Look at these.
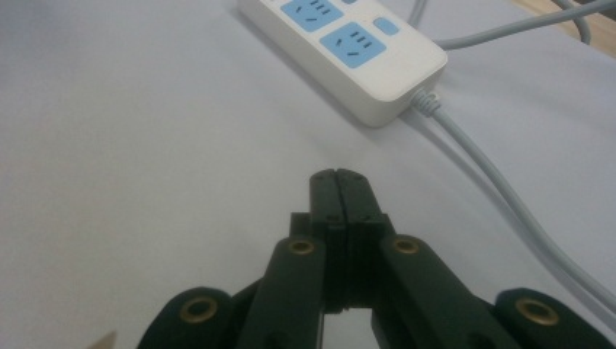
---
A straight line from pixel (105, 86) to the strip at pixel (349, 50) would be 6.7 in long.
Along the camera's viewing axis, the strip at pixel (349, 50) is 8.2 in out.
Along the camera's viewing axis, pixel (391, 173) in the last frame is 7.9 in out.
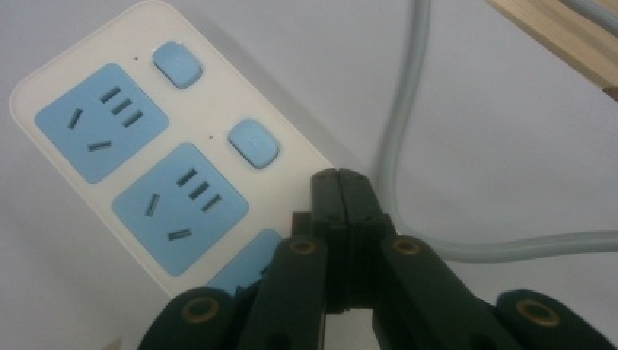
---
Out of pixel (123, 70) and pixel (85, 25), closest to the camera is pixel (123, 70).
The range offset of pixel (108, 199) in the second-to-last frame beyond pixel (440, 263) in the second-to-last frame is 4.5 in.
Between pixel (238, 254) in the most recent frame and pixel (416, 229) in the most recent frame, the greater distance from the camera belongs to pixel (416, 229) in the most recent frame.
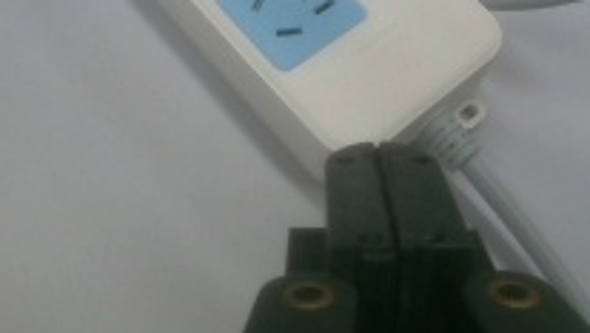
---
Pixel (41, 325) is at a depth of 6.9 in.
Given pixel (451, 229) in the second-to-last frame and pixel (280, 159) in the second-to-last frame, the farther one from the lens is pixel (451, 229) in the second-to-last frame.
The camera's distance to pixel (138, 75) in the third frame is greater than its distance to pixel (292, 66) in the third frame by 1.1 in.
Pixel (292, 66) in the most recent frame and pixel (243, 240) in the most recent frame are 2.1 in apart.
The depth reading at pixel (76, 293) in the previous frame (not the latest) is 5.0 in.
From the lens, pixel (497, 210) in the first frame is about 7.7 in away.
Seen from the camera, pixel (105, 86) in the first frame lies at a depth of 8.6 in.
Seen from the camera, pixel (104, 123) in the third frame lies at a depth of 7.8 in.
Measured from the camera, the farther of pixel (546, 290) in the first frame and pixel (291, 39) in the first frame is pixel (291, 39) in the first frame.
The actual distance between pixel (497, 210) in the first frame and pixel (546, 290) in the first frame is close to 1.9 in.
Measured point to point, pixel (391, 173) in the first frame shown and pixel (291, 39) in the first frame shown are 4.6 in apart.
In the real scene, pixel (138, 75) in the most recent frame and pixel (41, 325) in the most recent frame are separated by 3.2 in, point to point.
